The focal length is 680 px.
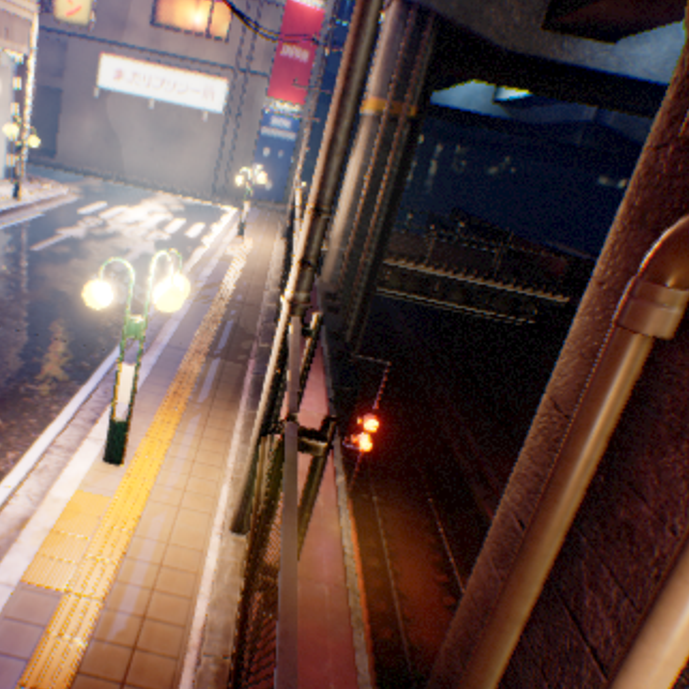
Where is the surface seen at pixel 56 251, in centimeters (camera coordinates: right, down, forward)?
(-726, -235, 1636)

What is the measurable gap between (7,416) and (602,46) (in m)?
20.5

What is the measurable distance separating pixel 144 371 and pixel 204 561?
4551mm

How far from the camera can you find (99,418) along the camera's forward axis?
8.43 m

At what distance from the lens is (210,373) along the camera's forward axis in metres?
10.5

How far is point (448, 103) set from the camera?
1864 inches

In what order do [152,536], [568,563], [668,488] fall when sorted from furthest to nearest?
[152,536], [568,563], [668,488]

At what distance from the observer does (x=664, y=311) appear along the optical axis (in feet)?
11.3

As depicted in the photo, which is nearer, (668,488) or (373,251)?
(668,488)

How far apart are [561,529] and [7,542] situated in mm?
4600

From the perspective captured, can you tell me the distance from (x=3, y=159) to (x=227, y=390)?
1843 cm

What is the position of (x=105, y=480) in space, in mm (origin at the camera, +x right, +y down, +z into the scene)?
(-2497, 1417, 6737)

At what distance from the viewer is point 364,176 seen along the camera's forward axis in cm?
2326

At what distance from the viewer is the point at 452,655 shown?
5.25m

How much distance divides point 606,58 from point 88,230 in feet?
52.3

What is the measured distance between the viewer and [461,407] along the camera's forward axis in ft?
105

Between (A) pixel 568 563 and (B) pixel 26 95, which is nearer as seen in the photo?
(A) pixel 568 563

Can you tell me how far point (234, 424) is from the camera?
8.93 m

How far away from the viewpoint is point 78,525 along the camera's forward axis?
5874mm

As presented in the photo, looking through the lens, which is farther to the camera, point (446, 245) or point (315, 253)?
point (446, 245)

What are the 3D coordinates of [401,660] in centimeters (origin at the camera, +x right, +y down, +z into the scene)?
(124, 746, 1617)

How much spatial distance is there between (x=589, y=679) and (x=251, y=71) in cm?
3300

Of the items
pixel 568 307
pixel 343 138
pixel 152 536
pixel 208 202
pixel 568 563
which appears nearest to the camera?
pixel 568 563
